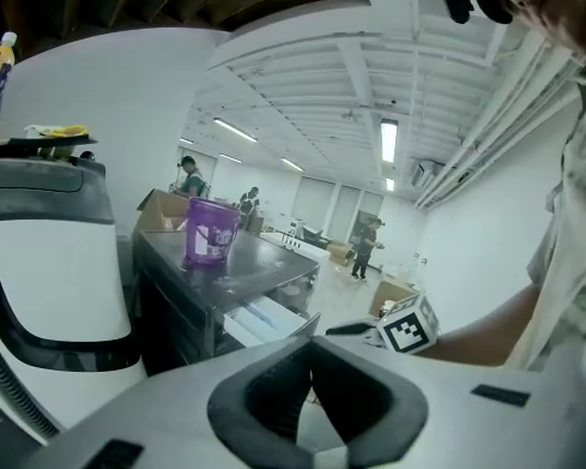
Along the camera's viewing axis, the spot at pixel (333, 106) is 7 feet out.
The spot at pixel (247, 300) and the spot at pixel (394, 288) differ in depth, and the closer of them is the spot at pixel (247, 300).
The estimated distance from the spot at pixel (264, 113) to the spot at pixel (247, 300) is 13 feet.
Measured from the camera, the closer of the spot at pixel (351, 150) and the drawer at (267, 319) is the drawer at (267, 319).
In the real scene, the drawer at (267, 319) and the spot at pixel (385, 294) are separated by 8 feet, point to point.
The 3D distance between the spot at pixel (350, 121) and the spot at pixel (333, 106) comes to 2 feet.
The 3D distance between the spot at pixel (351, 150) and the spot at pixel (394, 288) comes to 10 feet.
